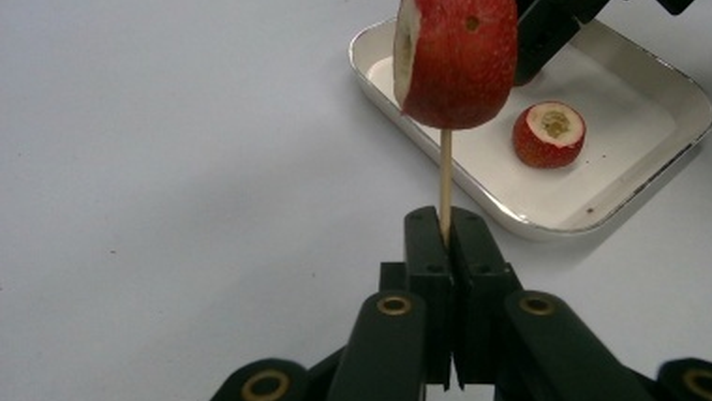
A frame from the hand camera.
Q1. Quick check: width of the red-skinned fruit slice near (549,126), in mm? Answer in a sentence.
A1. Edge to edge, the red-skinned fruit slice near (549,126) spans 30 mm.

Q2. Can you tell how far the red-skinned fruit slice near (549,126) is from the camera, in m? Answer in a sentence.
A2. The red-skinned fruit slice near (549,126) appears at a camera distance of 0.18 m.

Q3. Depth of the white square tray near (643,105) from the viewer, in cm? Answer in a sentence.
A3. The distance from the camera to the white square tray near (643,105) is 23 cm.

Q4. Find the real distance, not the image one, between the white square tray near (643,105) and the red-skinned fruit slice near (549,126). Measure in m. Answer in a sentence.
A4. The distance from the white square tray near (643,105) to the red-skinned fruit slice near (549,126) is 0.08 m.

